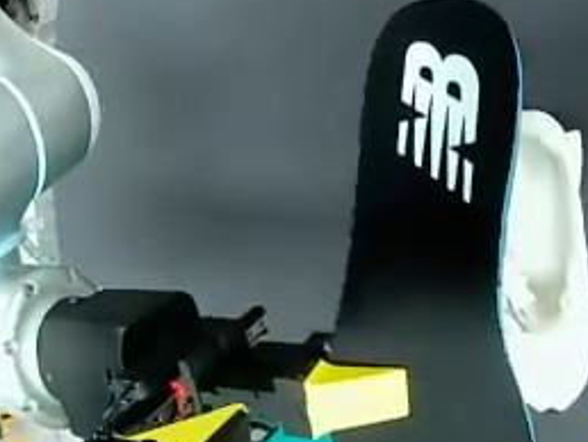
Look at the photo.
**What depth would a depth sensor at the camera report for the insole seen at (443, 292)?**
The depth is 6.6 inches.

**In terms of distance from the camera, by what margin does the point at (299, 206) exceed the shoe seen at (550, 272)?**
The point at (299, 206) is 7.6 inches farther back.

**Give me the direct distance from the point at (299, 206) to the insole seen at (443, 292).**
I'd say 15.2 inches.

